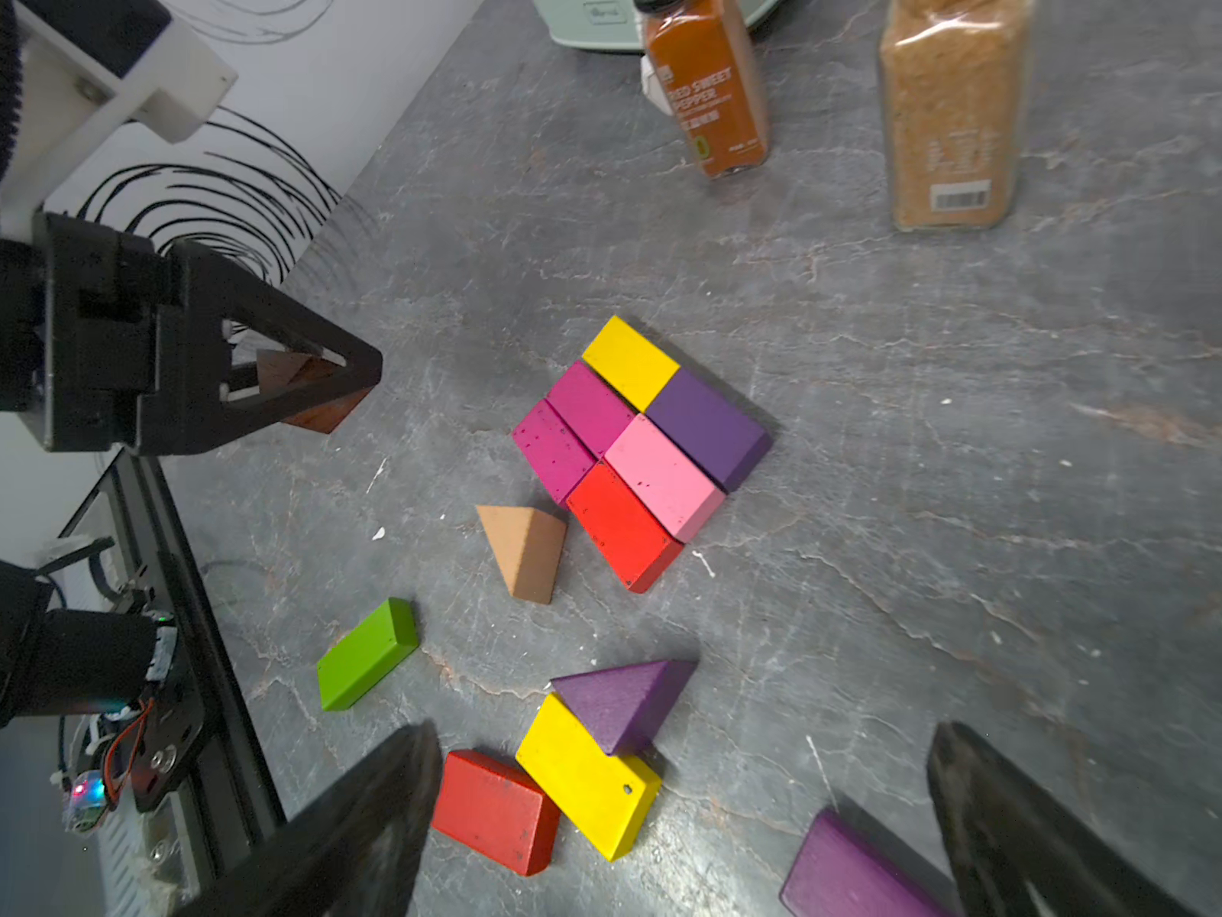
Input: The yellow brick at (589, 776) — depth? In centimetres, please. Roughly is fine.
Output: 21 centimetres.
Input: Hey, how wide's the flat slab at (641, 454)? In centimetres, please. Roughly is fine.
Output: 3 centimetres.
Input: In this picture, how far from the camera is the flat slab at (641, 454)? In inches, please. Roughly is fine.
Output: 10 inches.
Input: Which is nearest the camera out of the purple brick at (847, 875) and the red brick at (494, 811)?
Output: The purple brick.
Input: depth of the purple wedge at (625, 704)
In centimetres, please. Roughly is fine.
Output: 20 centimetres.
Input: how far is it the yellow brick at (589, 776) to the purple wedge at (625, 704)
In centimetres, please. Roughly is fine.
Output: 4 centimetres.
